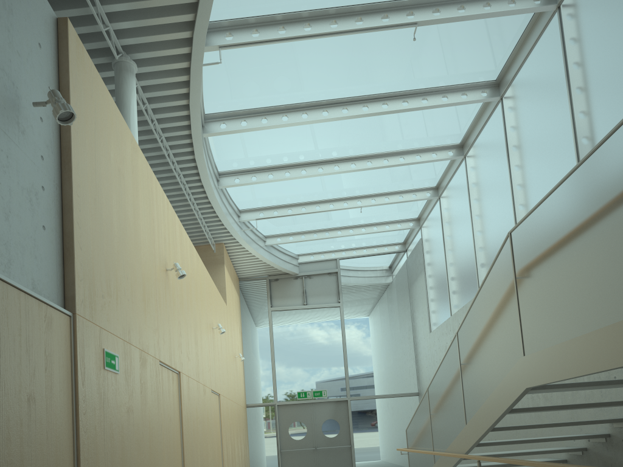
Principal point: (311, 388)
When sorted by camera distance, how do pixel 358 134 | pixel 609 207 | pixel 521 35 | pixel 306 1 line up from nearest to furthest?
pixel 609 207 < pixel 306 1 < pixel 521 35 < pixel 358 134

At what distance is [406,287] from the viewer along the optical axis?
47.3 feet

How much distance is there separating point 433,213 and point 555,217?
28.9ft

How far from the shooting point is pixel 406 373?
46.5ft

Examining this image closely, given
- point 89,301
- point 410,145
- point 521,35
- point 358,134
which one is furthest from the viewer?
point 410,145

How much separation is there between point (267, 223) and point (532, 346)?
359 inches

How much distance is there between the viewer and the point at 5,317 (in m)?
2.55

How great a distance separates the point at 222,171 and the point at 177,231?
10.4 ft

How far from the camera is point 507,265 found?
4.20 meters

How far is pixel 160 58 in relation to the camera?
5.66 m

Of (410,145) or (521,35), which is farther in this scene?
(410,145)

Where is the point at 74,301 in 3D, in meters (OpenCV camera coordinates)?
(-1.53, -0.56, 3.33)

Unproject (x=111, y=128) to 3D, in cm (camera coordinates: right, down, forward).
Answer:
(-165, -214, 426)

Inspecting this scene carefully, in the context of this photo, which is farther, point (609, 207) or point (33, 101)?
point (33, 101)

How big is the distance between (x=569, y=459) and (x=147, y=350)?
515cm

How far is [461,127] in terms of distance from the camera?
8811 mm

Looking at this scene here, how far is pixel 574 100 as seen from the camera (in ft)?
19.1

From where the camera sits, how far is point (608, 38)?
518 centimetres

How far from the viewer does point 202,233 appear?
35.0 feet

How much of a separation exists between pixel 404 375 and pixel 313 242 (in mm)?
4340

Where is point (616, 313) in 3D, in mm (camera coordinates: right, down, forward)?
(1670, -409, 2829)

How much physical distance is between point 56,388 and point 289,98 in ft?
20.0

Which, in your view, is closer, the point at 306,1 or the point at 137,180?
the point at 137,180
